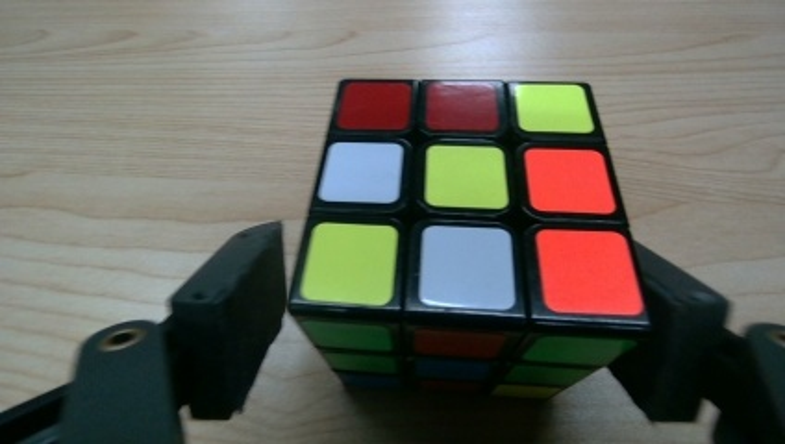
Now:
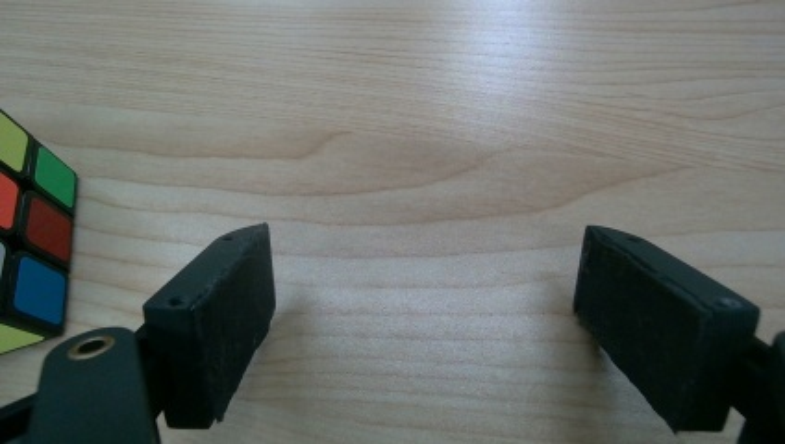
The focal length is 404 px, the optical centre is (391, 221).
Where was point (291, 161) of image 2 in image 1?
hidden
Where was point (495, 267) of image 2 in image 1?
hidden
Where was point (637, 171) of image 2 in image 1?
[638, 209]
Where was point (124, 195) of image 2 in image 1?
[159, 264]
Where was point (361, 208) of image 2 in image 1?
hidden
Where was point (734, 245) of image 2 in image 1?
[733, 275]
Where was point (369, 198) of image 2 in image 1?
hidden
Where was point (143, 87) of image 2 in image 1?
[165, 155]
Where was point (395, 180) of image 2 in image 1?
hidden
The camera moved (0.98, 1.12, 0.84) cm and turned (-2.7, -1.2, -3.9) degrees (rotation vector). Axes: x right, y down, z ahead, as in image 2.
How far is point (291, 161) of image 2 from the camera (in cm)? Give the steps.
Match in image 1: hidden, so can't triangulate
Depth ≈ 13.1 cm
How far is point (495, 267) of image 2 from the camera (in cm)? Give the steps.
Match in image 1: hidden, so can't triangulate
Depth ≈ 11.0 cm
